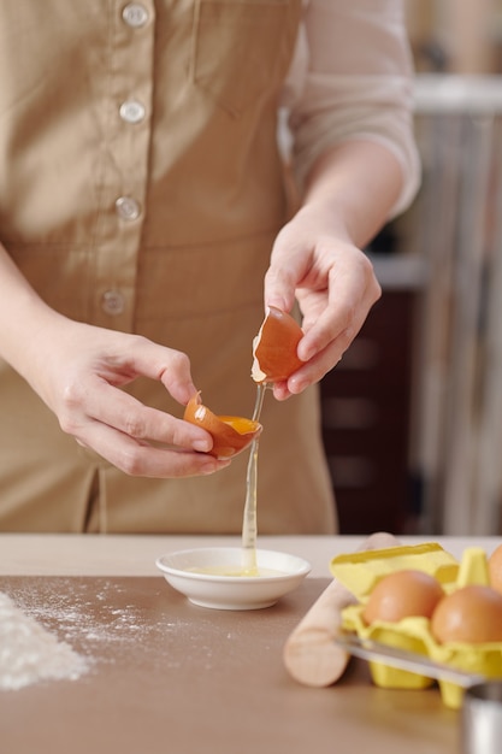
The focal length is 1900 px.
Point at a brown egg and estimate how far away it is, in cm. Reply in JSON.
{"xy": [402, 596], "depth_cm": 117.9}
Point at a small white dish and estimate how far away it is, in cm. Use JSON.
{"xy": [230, 576], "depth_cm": 135.1}
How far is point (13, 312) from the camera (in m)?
1.447
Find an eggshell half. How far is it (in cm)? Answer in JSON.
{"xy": [222, 428], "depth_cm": 133.9}
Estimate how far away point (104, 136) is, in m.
1.570
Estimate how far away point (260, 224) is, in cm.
165.1
